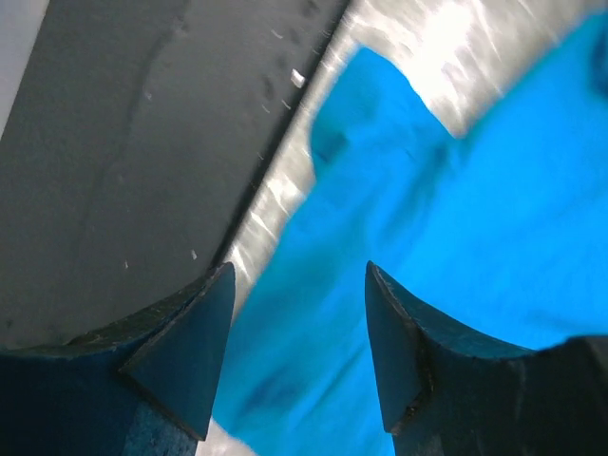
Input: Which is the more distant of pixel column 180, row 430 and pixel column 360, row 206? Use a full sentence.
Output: For pixel column 180, row 430 versus pixel column 360, row 206, the deeper object is pixel column 360, row 206.
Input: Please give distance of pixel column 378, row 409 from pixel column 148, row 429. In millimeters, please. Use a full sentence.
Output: Pixel column 378, row 409 and pixel column 148, row 429 are 185 millimeters apart.
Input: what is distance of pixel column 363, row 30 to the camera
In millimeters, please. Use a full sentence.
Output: Along the camera's viewing axis, pixel column 363, row 30 is 181 millimeters out.
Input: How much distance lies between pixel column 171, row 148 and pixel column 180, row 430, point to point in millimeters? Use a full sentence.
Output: The estimated distance from pixel column 180, row 430 to pixel column 171, row 148 is 137 millimeters.
